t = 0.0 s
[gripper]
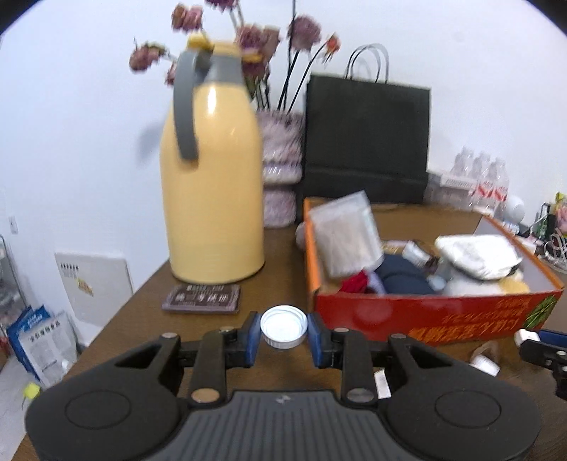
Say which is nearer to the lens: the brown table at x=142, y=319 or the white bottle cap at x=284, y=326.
white bottle cap

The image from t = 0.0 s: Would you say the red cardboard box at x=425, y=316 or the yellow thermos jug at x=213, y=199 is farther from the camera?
yellow thermos jug

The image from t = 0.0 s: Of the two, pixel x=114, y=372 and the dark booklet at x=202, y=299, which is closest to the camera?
pixel x=114, y=372

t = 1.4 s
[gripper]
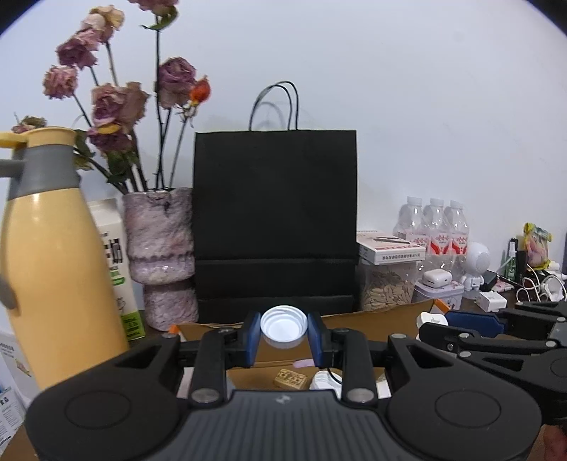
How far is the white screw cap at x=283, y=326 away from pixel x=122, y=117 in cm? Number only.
31.5

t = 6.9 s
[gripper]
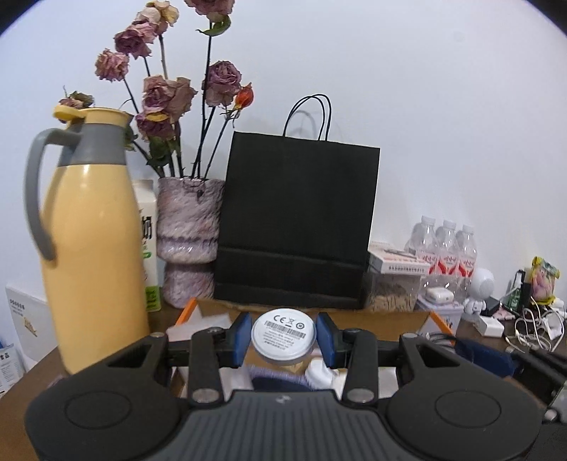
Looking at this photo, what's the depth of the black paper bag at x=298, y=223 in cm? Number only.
43.0

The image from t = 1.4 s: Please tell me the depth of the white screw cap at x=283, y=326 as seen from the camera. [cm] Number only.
14.0

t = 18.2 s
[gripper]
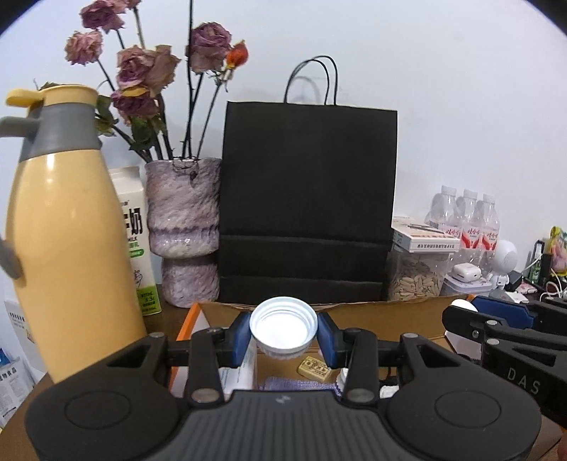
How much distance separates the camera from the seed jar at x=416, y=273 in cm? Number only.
38.7

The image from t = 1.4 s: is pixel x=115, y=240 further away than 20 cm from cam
yes

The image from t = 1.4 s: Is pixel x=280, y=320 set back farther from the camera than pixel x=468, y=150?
no

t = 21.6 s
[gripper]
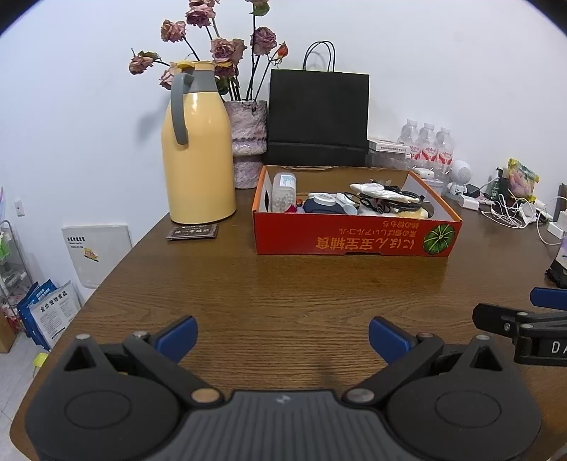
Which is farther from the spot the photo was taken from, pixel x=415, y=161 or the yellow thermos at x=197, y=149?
pixel x=415, y=161

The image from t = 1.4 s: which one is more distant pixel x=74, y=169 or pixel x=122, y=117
pixel x=122, y=117

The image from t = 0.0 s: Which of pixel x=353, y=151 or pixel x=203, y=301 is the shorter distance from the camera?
pixel x=203, y=301

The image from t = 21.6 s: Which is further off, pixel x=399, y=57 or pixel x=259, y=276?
pixel x=399, y=57

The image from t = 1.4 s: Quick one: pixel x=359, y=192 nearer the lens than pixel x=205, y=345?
no

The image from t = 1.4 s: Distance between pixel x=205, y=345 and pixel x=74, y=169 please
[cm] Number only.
24.6

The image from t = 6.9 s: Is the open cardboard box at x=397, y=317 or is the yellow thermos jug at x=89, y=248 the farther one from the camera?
open cardboard box

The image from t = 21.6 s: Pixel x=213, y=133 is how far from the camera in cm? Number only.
41.7

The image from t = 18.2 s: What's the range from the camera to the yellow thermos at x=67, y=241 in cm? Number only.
15.4

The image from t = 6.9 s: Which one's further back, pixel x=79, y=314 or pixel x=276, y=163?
pixel x=276, y=163

